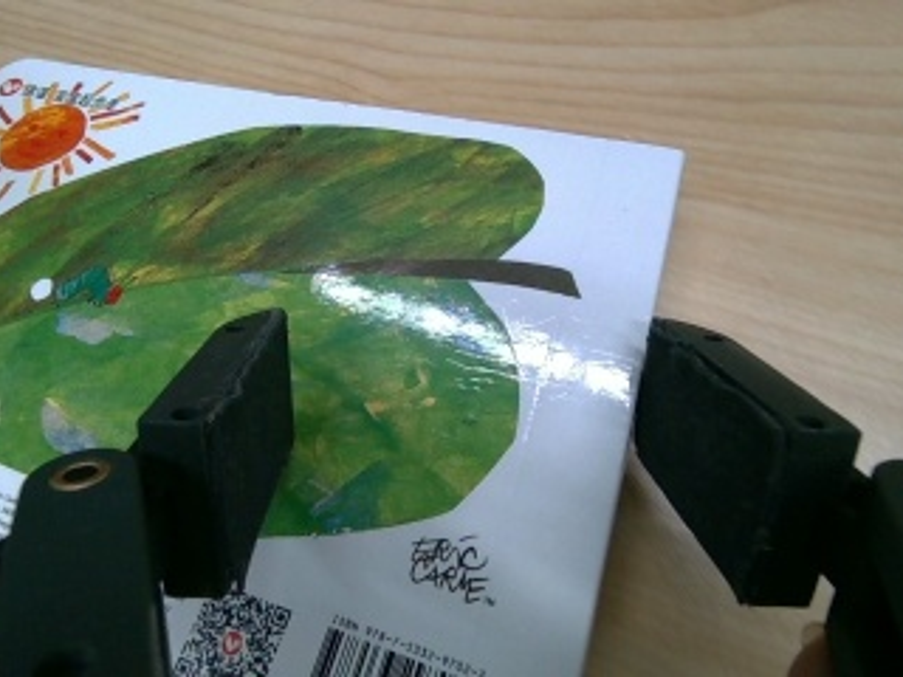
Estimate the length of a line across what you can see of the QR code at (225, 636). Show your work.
Real span ≈ 1.3 cm
Endpoints: (190, 636), (280, 636)
Span in the image = 280 − 190 = 90 px
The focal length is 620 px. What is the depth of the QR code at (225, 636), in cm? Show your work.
Distance = focal length × real span ÷ span in the image = 620 × 1.3 ÷ 90 = 9.0 cm
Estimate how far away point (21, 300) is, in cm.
11.9
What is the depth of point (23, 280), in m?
0.122
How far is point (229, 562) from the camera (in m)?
0.068
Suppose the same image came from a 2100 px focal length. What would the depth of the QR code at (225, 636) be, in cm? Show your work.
Distance = focal length × real span ÷ span in the image = 2100 × 1.3 ÷ 90 = 30.3 cm
